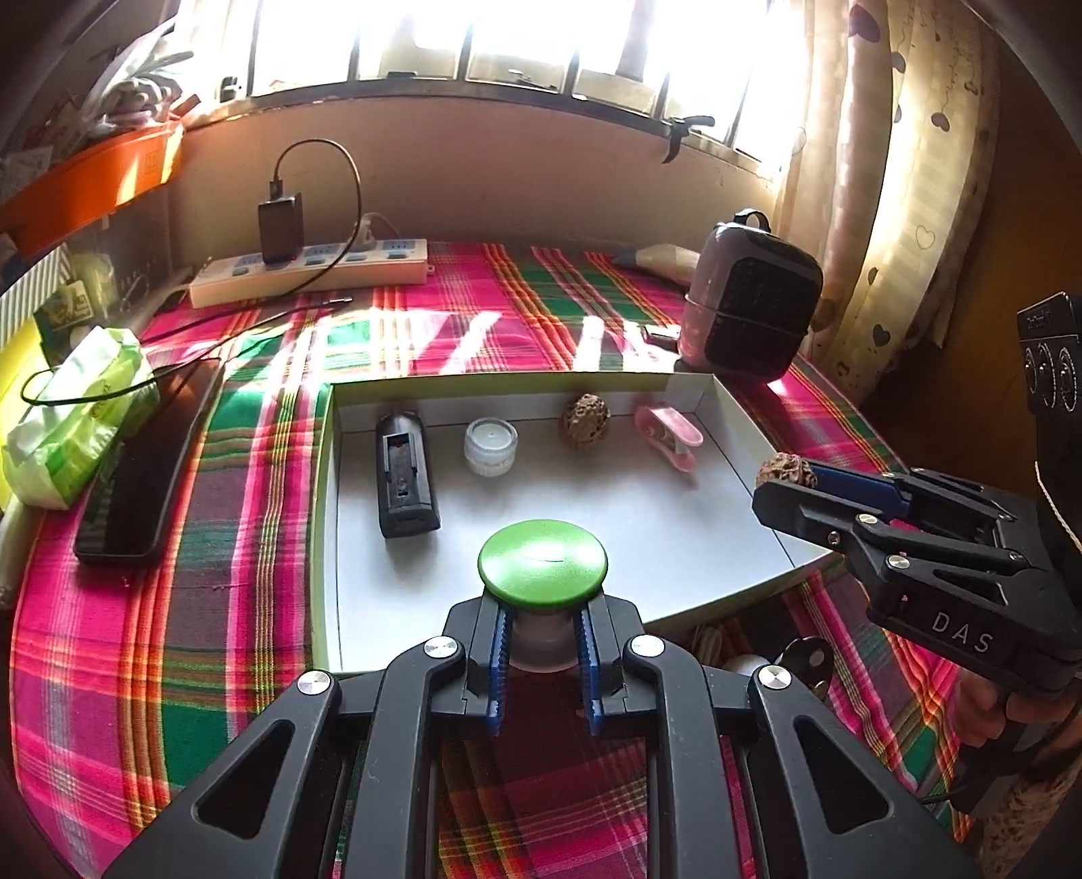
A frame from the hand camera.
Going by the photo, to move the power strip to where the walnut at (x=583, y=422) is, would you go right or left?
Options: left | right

right

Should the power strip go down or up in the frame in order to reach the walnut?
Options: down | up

down

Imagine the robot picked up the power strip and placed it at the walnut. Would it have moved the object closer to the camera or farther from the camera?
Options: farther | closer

closer

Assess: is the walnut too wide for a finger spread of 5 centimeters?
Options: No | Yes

No

